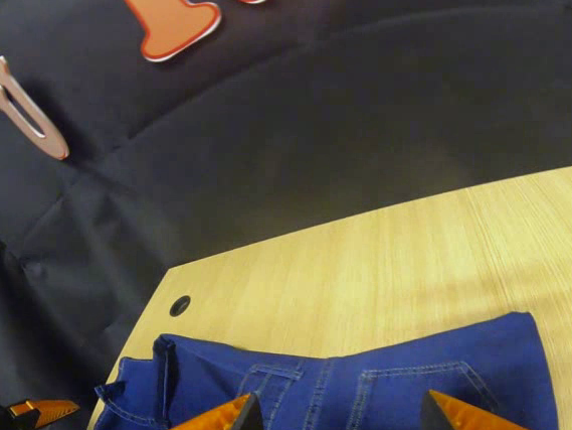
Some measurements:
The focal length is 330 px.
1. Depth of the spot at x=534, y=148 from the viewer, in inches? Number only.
13.7
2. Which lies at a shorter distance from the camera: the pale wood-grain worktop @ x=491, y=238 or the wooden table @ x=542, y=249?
wooden table
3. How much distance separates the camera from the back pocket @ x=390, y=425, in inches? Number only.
6.9
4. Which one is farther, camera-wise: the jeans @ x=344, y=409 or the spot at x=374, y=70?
spot at x=374, y=70
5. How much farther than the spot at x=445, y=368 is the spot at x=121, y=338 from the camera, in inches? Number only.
19.2
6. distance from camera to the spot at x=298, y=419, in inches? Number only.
8.4
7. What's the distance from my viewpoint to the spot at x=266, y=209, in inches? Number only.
20.2
